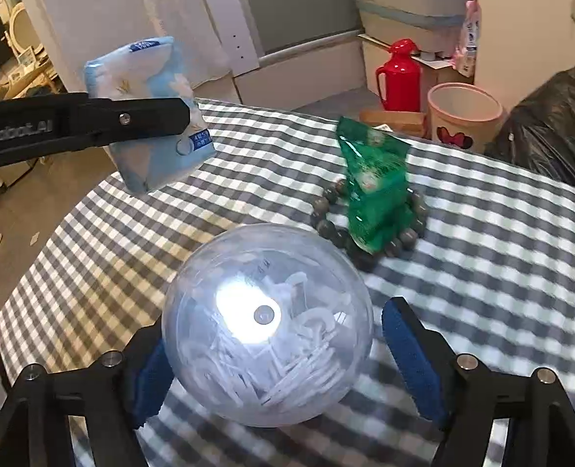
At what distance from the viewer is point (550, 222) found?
155mm

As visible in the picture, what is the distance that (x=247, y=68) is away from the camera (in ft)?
3.575

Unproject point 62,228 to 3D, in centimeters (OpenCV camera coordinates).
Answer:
(-25.0, -0.3, 27.1)

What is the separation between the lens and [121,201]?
280mm

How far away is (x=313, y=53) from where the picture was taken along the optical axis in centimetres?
111.5

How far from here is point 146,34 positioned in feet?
2.633

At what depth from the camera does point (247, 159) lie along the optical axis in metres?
0.270

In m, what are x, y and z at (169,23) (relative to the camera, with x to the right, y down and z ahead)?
(-0.404, -0.700, 0.791)

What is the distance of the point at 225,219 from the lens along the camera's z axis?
0.755 feet

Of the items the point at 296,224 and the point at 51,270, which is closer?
the point at 296,224

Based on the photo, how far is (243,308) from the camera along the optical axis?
91 mm

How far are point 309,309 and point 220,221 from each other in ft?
0.510

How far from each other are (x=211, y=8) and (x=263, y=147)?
0.971 metres

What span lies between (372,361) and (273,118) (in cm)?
24.5

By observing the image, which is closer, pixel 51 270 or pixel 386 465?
pixel 386 465

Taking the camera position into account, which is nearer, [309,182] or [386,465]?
[386,465]

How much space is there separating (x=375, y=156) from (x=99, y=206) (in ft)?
0.917

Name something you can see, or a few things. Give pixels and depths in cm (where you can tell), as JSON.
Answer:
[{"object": "bead bracelet", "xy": [406, 237]}, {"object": "green packet", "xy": [374, 188], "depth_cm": 17.3}, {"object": "clear round tub", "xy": [269, 330]}]
